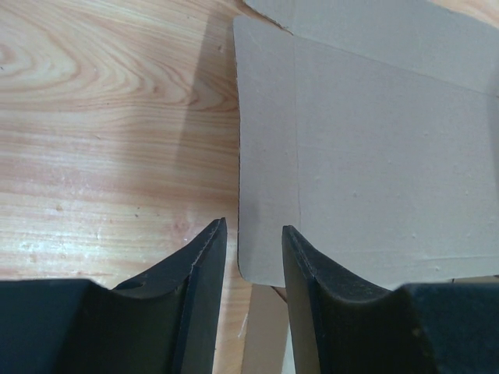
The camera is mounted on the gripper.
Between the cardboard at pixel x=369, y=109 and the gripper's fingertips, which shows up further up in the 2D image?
the cardboard at pixel x=369, y=109

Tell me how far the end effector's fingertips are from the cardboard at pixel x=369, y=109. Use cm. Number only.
14.2

